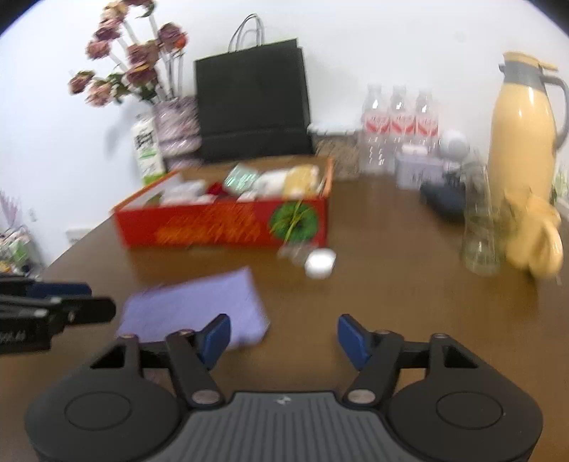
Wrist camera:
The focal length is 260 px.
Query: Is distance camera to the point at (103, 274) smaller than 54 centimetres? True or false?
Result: True
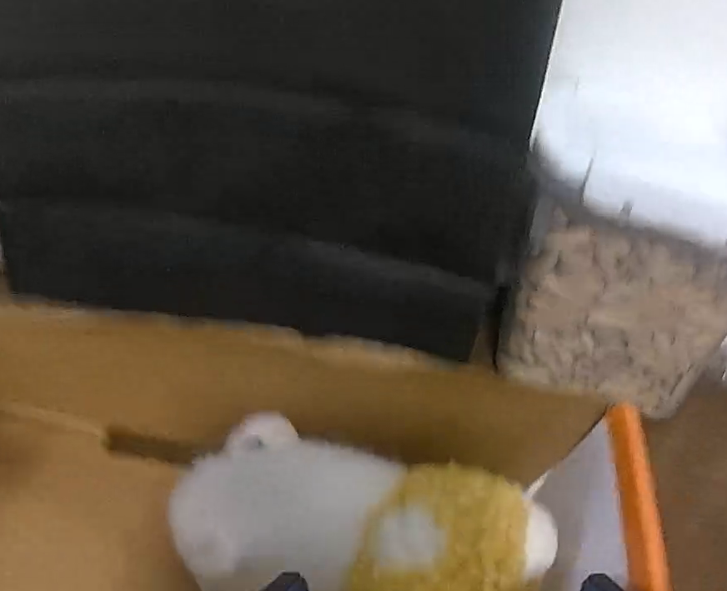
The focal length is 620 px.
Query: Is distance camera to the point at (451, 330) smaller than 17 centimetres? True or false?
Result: False
